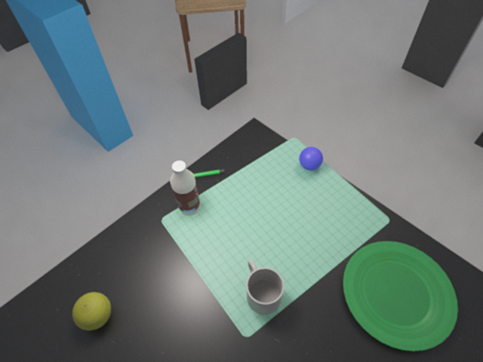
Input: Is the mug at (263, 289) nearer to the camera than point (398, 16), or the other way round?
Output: mug at (263, 289)
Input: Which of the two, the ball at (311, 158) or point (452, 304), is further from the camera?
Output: ball at (311, 158)
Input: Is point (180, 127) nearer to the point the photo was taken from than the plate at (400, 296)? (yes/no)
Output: No.
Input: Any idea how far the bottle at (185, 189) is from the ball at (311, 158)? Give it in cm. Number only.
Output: 35.3
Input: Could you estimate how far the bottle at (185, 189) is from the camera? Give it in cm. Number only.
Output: 84.6
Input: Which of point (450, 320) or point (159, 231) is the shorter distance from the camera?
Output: point (450, 320)
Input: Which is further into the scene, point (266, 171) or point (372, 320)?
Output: point (266, 171)
